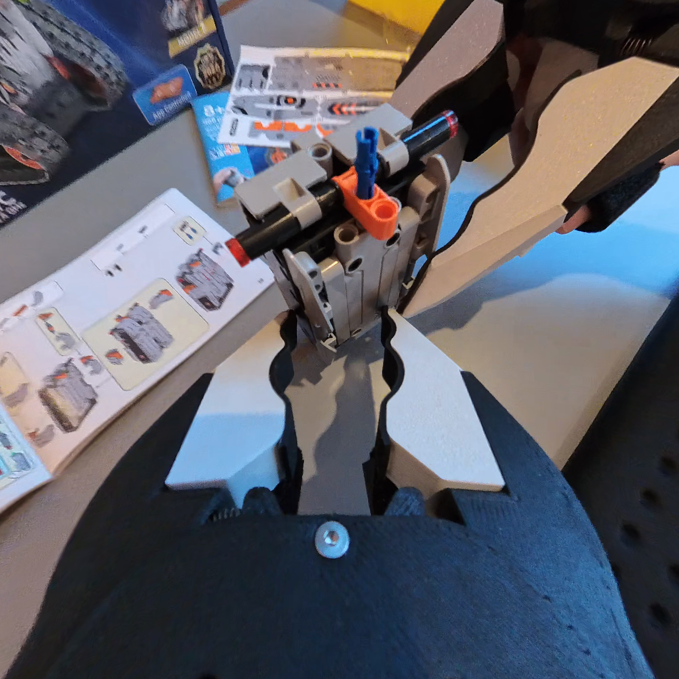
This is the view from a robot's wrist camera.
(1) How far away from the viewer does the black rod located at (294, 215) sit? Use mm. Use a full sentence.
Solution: From the viewpoint of this photo, the black rod located at (294, 215) is 77 mm away.
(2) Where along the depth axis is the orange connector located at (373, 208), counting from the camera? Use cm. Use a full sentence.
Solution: The range from the camera to the orange connector located at (373, 208) is 7.8 cm.
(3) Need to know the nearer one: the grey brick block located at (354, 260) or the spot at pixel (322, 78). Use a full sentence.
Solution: Of the two, the grey brick block located at (354, 260) and the spot at pixel (322, 78), the one nearest the camera is the grey brick block located at (354, 260).
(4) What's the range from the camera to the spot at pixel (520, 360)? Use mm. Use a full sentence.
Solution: The spot at pixel (520, 360) has a depth from the camera of 193 mm.
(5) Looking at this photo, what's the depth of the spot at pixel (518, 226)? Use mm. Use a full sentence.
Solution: Along the camera's viewing axis, the spot at pixel (518, 226) is 97 mm out.
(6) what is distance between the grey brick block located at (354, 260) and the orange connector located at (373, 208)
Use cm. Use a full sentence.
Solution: The Euclidean distance from the grey brick block located at (354, 260) to the orange connector located at (373, 208) measures 1.9 cm.
